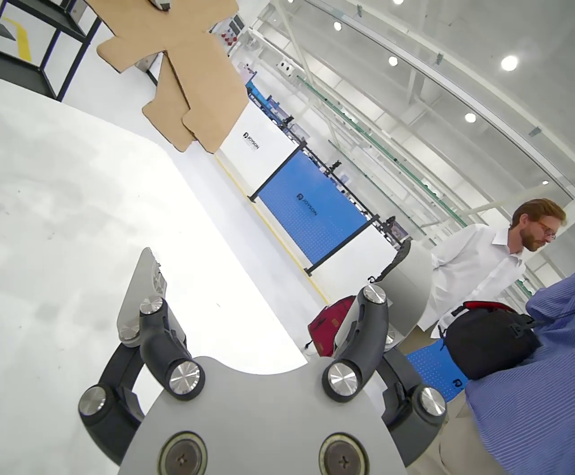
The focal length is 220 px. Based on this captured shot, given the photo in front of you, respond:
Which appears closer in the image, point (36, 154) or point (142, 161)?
point (36, 154)

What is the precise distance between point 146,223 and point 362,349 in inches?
16.72

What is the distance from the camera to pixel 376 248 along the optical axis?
2601 mm

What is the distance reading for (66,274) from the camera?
9.74 inches

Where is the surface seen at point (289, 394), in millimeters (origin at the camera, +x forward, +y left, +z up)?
(56, -4, -44)

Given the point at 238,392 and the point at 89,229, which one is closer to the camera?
the point at 238,392

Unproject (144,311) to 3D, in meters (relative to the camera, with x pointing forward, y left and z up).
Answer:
(0.086, 0.052, -0.033)

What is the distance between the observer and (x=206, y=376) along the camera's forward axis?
60mm

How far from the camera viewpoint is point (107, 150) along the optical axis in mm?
455

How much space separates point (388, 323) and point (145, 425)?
0.257 feet

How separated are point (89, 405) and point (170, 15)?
284 mm

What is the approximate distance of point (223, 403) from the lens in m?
0.054

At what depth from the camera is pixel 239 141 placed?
3.339 metres

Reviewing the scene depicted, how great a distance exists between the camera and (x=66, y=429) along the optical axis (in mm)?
161

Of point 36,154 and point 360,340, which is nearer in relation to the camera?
point 360,340

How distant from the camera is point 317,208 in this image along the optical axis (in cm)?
284.3

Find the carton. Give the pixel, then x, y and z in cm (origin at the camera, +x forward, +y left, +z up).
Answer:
(184, 67), at (19.7, 8.4, 15.3)

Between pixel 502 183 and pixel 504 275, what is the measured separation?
350.0cm
